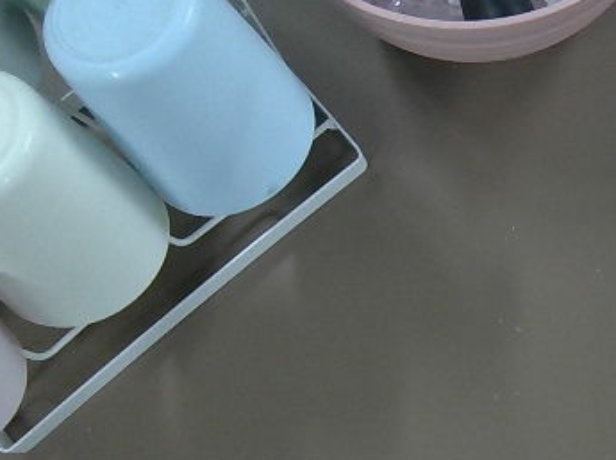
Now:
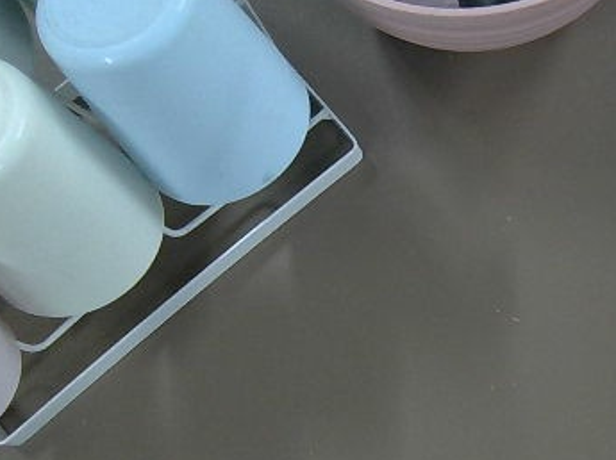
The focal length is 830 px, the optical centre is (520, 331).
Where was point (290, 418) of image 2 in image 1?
[293, 426]
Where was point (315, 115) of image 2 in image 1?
[319, 125]
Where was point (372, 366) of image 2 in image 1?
[375, 375]
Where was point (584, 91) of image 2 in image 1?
[588, 101]
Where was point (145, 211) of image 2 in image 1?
[151, 221]
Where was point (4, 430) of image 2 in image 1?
[10, 438]
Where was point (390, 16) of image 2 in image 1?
[393, 28]
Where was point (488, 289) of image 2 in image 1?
[491, 299]
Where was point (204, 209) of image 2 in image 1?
[209, 219]
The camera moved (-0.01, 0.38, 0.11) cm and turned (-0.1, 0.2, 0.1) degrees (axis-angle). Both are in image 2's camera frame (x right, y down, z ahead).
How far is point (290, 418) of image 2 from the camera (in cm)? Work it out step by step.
In image 1: (293, 426)
Lens distortion: small
Without the rotation = (293, 426) rotated by (0.1, -0.2, -0.1) degrees = (290, 425)
Shift in y = 425 - 418 = 7 px, too small to triangulate
Estimated depth ~ 40.8 cm
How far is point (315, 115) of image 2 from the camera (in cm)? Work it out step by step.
In image 1: (319, 125)
Lens distortion: small
Without the rotation = (319, 125) rotated by (0.1, -0.2, -0.1) degrees = (315, 124)
Shift in y = 124 - 115 = 9 px, too small to triangulate
Estimated depth ~ 42.8 cm
